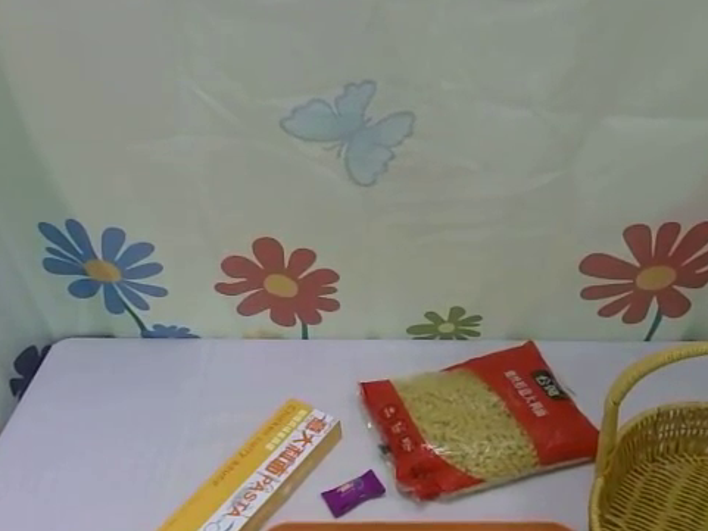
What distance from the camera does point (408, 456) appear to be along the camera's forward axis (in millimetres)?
692

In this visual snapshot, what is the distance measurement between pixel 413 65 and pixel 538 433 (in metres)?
0.42

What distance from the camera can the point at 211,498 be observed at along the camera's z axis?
671mm

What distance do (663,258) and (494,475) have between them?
31.9 centimetres

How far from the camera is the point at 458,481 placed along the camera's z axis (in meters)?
0.68

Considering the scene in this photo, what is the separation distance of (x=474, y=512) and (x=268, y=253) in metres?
0.38

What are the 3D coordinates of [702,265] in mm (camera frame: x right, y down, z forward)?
(386, 1, 781)

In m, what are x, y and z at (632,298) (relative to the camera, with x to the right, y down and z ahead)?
(0.320, 0.042, 0.806)

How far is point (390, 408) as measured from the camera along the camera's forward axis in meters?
0.75

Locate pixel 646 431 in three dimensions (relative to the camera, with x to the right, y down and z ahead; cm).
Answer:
(28.9, 18.2, 68.1)

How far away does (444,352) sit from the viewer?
2.872ft

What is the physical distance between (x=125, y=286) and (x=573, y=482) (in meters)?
0.56

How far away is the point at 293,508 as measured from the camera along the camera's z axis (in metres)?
0.68

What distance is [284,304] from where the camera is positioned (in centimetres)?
86.2

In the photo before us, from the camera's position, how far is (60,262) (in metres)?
0.84

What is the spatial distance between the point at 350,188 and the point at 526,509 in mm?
392

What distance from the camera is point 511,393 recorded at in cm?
74.7

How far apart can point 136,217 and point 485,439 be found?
454 millimetres
